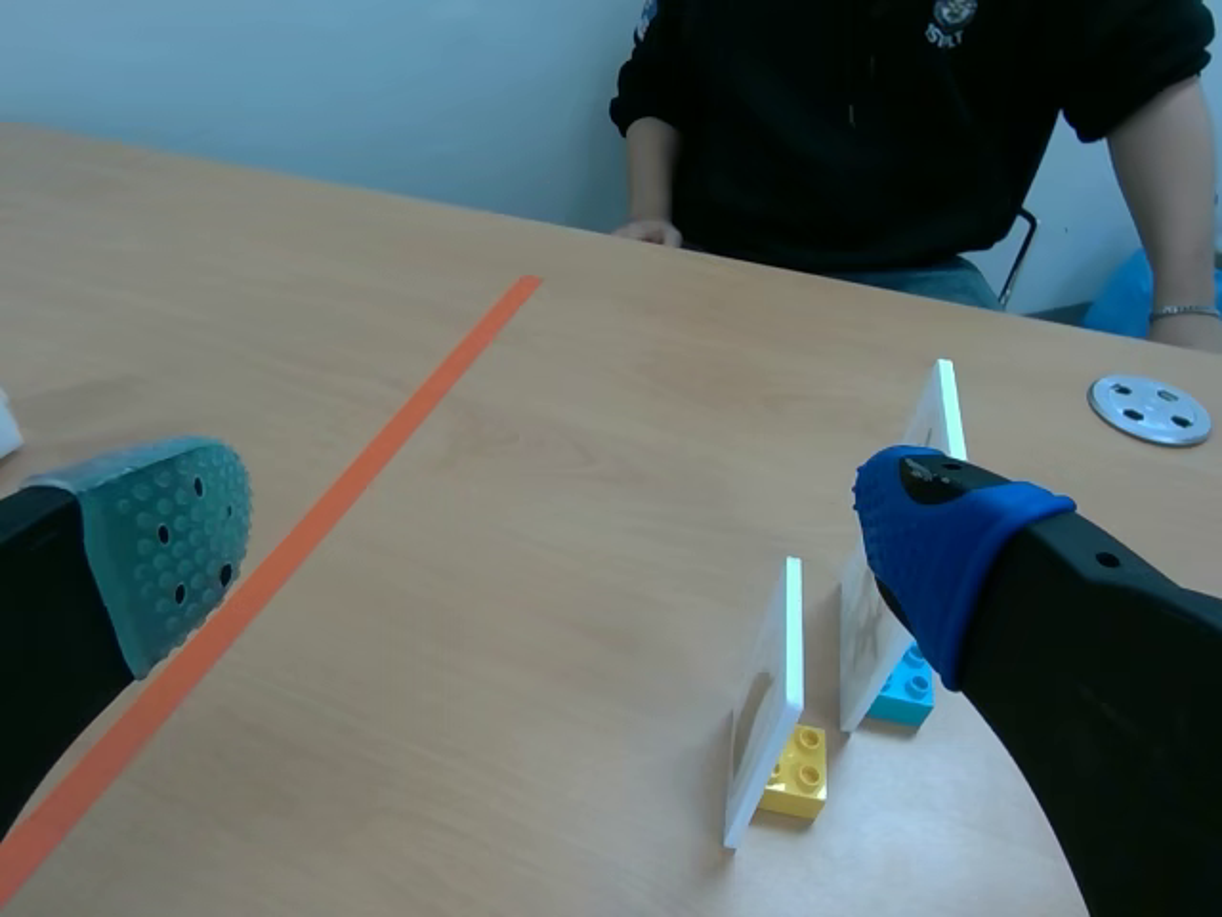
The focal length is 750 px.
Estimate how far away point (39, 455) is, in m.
0.460
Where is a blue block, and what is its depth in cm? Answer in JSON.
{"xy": [905, 698], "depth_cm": 33.8}
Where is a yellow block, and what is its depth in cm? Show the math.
Position in the image: (795, 791)
Endpoints: (787, 815), (819, 729)
Size in pixels = sqrt((819 - 787)^2 + (815 - 729)^2) = 92 px
True size ≈ 3.8 cm
Distance = focal length * true size / size in pixels = 750 * 3.8 / 92 = 31.0 cm
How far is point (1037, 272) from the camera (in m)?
1.345
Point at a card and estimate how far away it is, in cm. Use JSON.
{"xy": [770, 707], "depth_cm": 25.9}
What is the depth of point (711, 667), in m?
0.369
